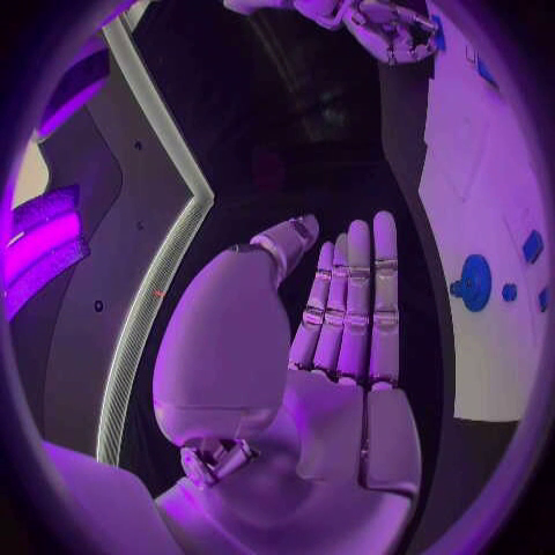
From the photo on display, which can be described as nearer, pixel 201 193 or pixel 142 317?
pixel 142 317

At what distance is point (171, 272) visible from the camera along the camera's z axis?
1.196m

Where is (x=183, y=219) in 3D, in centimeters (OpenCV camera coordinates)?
(-96.0, -47.5, 135.6)

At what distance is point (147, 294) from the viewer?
3.435ft

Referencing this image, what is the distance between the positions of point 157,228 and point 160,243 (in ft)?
0.377

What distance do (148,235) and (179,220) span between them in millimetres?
344

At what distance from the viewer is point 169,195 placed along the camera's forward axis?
124.9cm

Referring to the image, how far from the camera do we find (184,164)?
1360 mm

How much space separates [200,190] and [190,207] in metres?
0.226

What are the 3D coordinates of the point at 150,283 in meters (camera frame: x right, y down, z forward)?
(-1.099, 0.037, 1.078)

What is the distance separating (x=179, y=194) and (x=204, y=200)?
0.276m

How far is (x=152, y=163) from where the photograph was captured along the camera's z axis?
1.047 metres

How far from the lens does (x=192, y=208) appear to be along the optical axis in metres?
1.438

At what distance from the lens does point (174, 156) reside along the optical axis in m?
1.247

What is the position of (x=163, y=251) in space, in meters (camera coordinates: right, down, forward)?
(-1.050, -0.196, 1.190)

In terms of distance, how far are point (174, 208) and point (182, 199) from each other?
130 millimetres

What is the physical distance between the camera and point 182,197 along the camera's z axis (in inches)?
54.16

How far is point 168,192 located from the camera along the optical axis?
4.055 ft

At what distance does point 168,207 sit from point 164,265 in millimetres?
470
